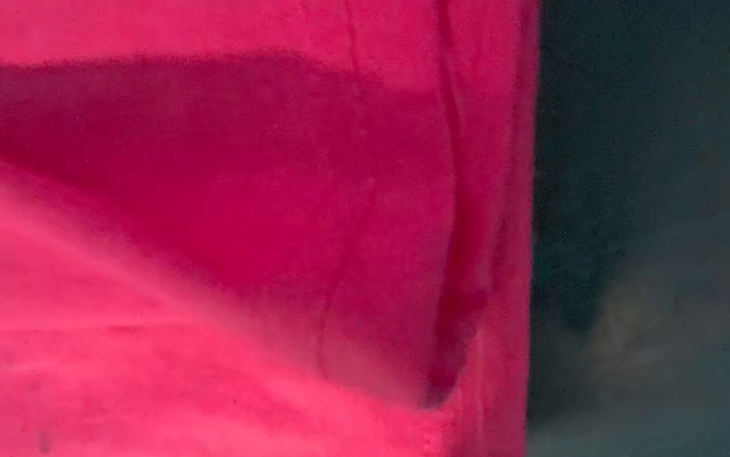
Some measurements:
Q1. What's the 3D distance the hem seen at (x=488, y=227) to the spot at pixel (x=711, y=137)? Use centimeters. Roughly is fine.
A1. 4 centimeters

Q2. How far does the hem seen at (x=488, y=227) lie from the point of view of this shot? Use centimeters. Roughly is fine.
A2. 8 centimeters

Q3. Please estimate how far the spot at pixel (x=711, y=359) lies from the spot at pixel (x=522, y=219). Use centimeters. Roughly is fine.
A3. 4 centimeters

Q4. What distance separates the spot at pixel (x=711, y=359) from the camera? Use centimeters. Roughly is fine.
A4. 8 centimeters

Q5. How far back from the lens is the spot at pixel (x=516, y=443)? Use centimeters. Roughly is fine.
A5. 9 centimeters

